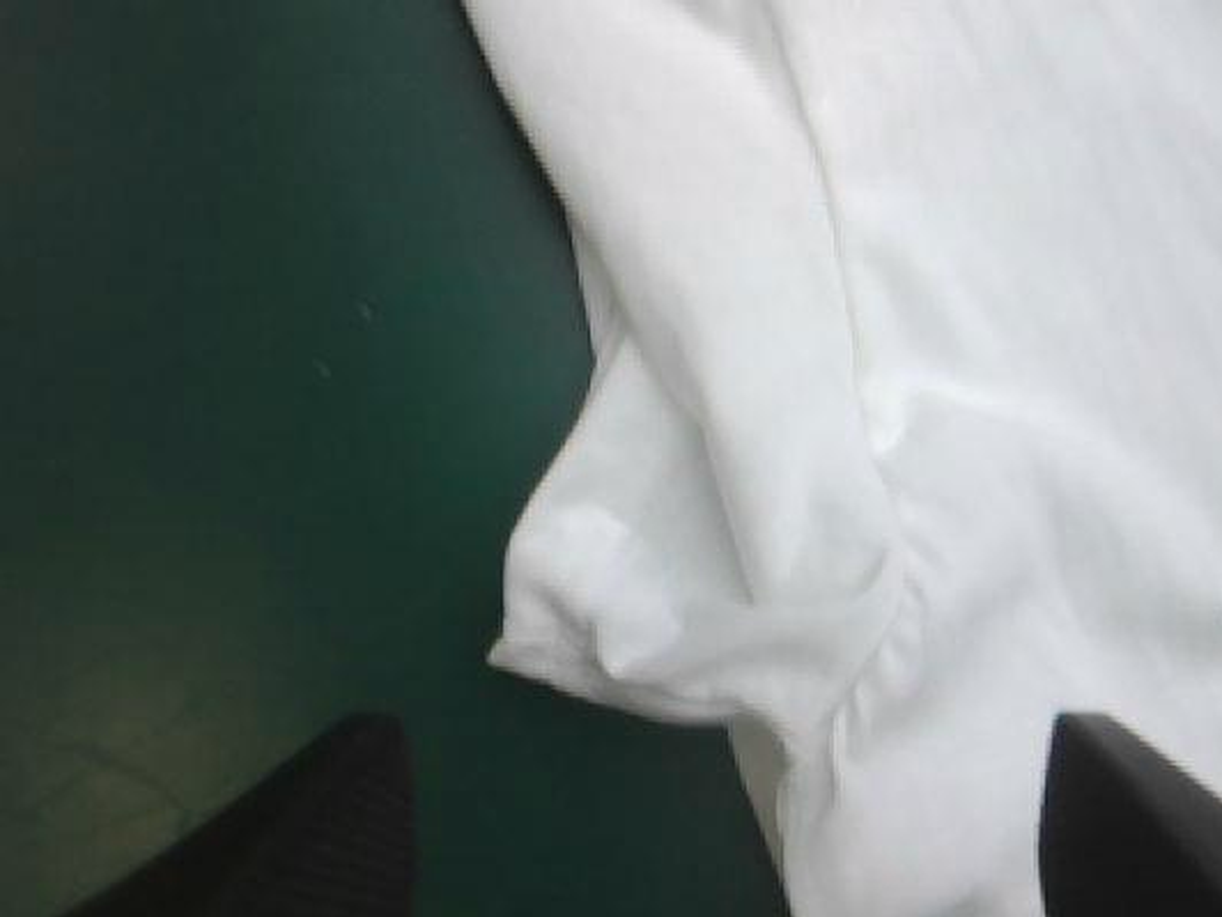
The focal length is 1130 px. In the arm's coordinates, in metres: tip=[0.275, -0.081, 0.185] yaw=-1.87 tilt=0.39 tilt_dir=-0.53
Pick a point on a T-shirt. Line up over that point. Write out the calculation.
T-shirt: at (736, 578)
Going straight down, the gripper lands at: (687, 667)
Gap right in the picture ≈ 0.011 m
Gap up in the picture ≈ 0.017 m
Picture right, in the arm's axes = (cos(yaw), sin(yaw)) = (cos(-1.87), sin(-1.87)) = (-0.295, -0.956)
Picture up, in the arm's axes = (-sin(yaw), cos(yaw)) = (0.956, -0.295)
Move = gap right * picture right + gap up * picture up = 0.011 * (-0.295, -0.956) + 0.017 * (0.956, -0.295) = (0.013, -0.016) m
Target = tip + move = (0.275, -0.081) + (0.013, -0.016) = (0.288, -0.097) m
Length of the move = sqrt(0.013^2 + (-0.016)^2) = 0.021 m
Lined up to begin with (within 0.02 m)? 0.021 >= 0.02, so no
